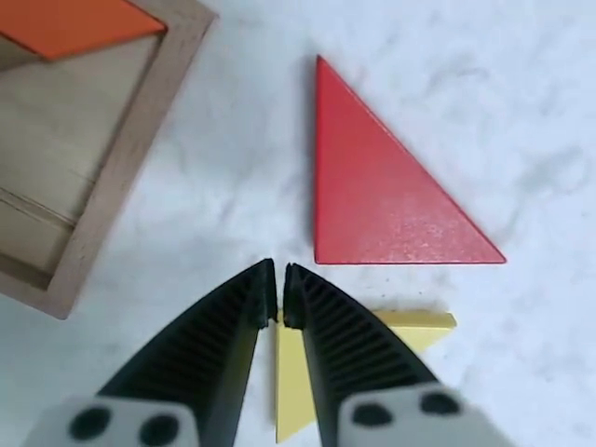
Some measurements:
Estimate the distance that separates the point at (12, 90) and the smooth red triangle at (372, 196). Tell me briefly. Answer: Roughly 12 centimeters.
Find the depth of the point at (12, 90). Tell me briefly. Answer: That's 13 centimeters.
am i right that the smooth red triangle at (372, 196) is further from camera than the point at (525, 396)
Reply YES or NO. Answer: NO.
Where along the depth axis is the point at (422, 136), counting from the camera? Tell me briefly. Answer: It's 14 centimeters away.
If I'm looking through this camera, how far away is the point at (290, 95)? Tell me briefly. Answer: About 13 centimeters from the camera.
camera to the point at (46, 256) distance pls
Tell me briefly. Answer: 15 centimeters from the camera.
Determine whether the point at (275, 40) or the point at (459, 353) is closer to the camera. Tell me briefly. Answer: Pretty sure it's the point at (275, 40).
